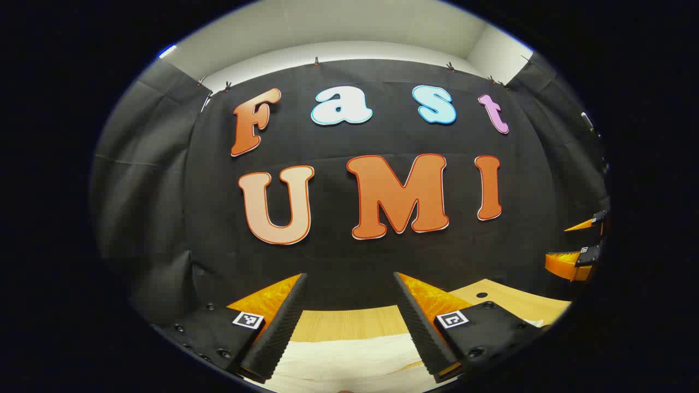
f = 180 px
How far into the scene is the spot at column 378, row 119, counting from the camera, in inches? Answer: 21.6 in
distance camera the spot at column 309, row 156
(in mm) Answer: 562 mm
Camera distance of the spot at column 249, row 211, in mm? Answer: 568 mm
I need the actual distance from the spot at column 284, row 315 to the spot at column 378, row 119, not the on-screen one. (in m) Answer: 0.637 m
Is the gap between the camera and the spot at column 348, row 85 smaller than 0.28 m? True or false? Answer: False
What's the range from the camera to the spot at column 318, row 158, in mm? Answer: 560 mm
